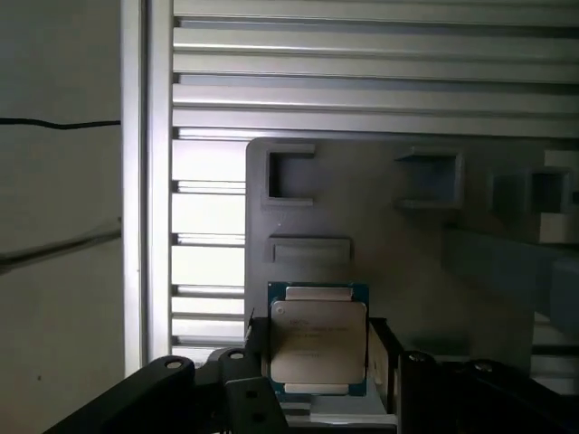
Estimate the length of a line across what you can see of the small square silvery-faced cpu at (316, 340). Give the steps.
True size: about 4.9 cm
Edge pixels: (316, 394), (318, 284)
Size in pixels = sqrt((318 - 316)^2 + (394 - 284)^2) = 110 px
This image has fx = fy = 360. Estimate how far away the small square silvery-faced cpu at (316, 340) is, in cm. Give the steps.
Depth = focal length * true size / size in pixels = 360 * 4.9 / 110 = 16.0 cm
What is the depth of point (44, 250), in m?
1.113
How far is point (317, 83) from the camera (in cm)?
26.0
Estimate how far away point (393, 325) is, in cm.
26.7
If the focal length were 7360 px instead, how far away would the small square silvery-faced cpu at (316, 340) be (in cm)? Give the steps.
Depth = focal length * true size / size in pixels = 7360 * 4.9 / 110 = 327.9 cm
